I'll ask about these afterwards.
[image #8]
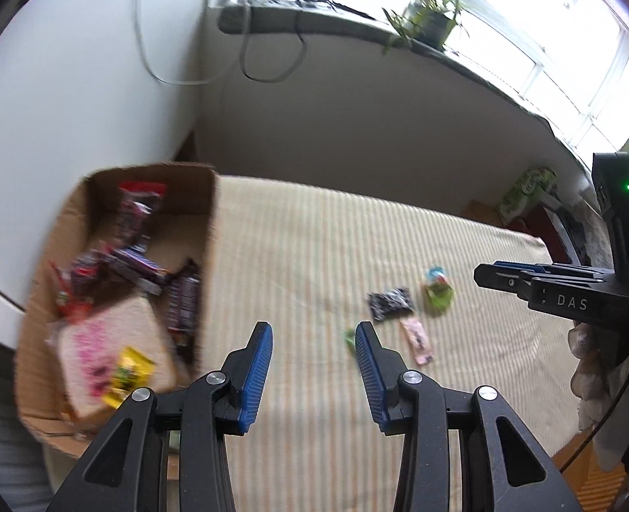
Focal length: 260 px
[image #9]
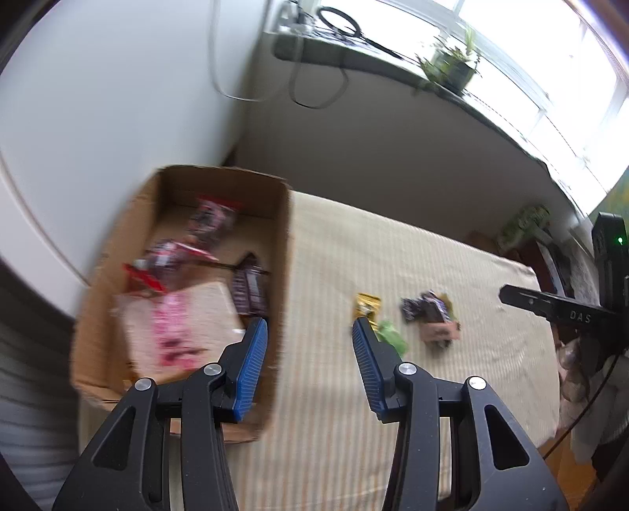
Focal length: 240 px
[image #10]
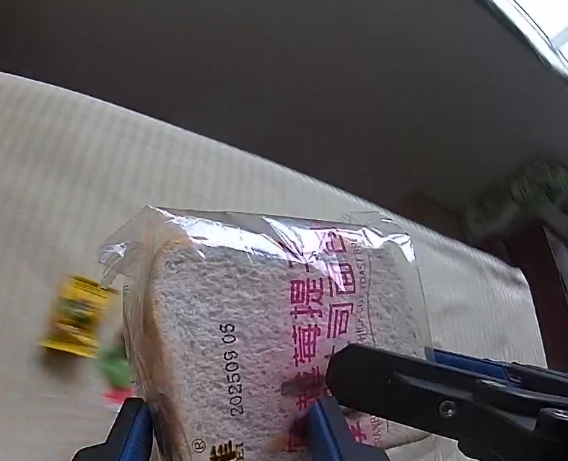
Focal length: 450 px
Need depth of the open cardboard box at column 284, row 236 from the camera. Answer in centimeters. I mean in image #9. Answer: 22.7
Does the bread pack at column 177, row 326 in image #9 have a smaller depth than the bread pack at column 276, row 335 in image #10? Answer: No
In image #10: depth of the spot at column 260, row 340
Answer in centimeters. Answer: 10.8
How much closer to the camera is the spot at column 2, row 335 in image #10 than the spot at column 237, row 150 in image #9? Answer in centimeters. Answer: 49.1
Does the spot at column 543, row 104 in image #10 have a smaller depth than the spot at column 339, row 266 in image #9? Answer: No
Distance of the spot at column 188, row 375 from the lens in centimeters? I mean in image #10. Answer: 9.7
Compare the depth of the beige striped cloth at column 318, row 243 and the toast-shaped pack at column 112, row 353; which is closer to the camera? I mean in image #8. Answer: toast-shaped pack
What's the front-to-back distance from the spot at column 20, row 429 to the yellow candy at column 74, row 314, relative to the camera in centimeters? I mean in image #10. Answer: 4.5
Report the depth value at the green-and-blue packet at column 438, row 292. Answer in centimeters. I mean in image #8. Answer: 24.7
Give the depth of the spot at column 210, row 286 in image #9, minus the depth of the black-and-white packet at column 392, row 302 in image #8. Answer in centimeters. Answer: -4.2
